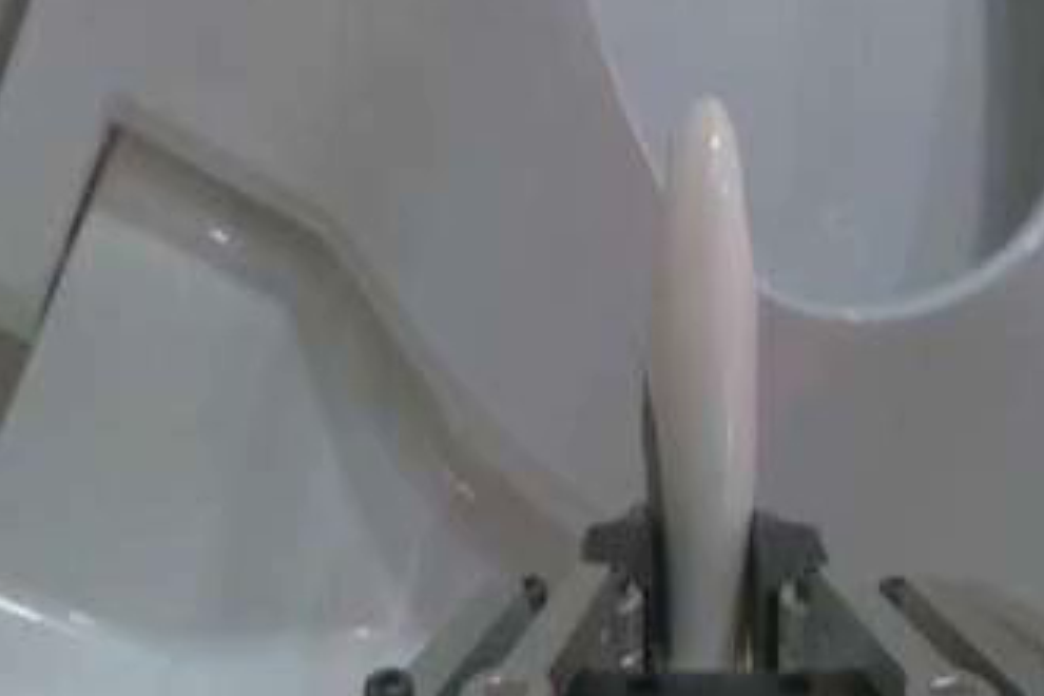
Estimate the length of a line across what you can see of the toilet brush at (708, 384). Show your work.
Actual size ≈ 2.0 cm
Opposite edges: (646, 384), (757, 384)
Size in pixels = 757 - 646 = 111 px
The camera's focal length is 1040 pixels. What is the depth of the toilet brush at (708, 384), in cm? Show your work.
Distance from the camera = focal length × actual size / size in pixels = 1040 × 2.0 / 111 = 18.7 cm
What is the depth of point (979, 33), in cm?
39.6
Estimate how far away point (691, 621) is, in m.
0.18
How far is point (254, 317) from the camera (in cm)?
27.6
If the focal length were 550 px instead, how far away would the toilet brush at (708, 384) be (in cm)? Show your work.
Distance from the camera = focal length × actual size / size in pixels = 550 × 2.0 / 111 = 9.9 cm
